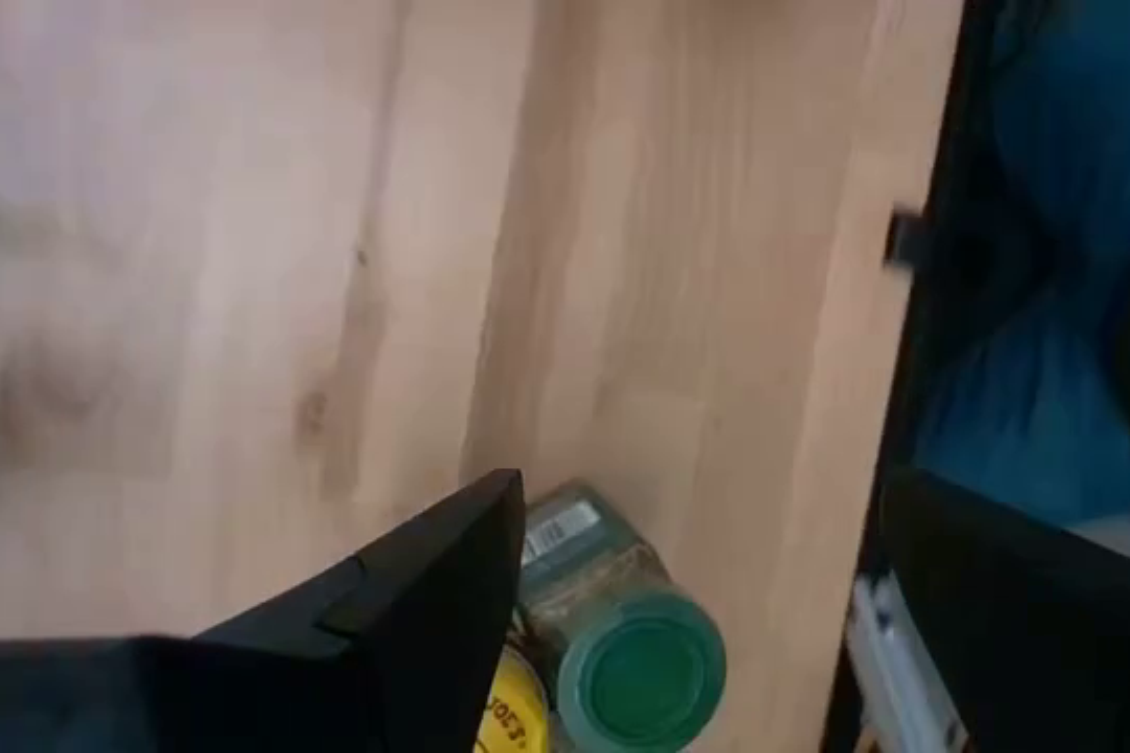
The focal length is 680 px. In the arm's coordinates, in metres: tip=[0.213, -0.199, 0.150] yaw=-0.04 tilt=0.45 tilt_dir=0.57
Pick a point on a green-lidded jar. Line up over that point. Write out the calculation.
Green-lidded jar: pixel (633, 641)
Where the gripper would land: (509, 397)
Offset right in the image ≈ 0.008 m
Offset up in the image ≈ -0.048 m
Image right, in the arm's axes = (cos(yaw), sin(yaw)) = (cos(-0.04), sin(-0.04)) = (0.999, -0.040)
Image up, in the arm's axes = (-sin(yaw), cos(yaw)) = (0.040, 0.999)
Move = offset right × image right + offset up × image up = 0.008 × (0.999, -0.040) + (-0.048) × (0.040, 0.999) = (0.006, -0.048) m
New position = tip + move = (0.213, -0.199) + (0.006, -0.048) = (0.219, -0.247) m
Distance to move = √(0.006² + (-0.048)²) = 0.048 m
Lined up already (within 0.02 m)? 0.048 ≥ 0.02, so no
